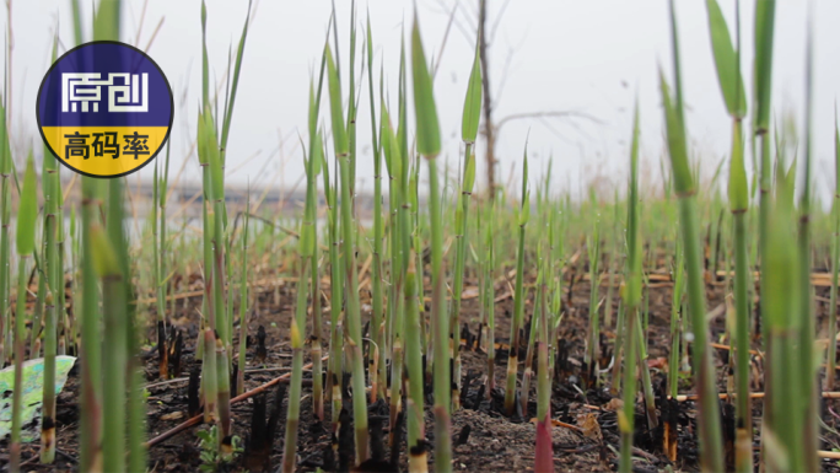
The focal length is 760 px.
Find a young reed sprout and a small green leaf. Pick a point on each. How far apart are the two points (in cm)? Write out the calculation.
Young reed sprout: at (437, 243), depth ≈ 53.2 cm
Small green leaf: at (424, 100), depth ≈ 50.6 cm
Difference in the image plane ≈ 9.7 cm
Depth difference = 53.2 - 50.6 = 2.6 cm
Straight-line distance = √(difference in the image plane² + depth difference²) = √(9.7² + 2.6²) = 10.0 cm
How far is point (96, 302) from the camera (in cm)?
43.5
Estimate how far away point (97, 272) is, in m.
0.423
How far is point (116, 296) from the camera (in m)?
0.427
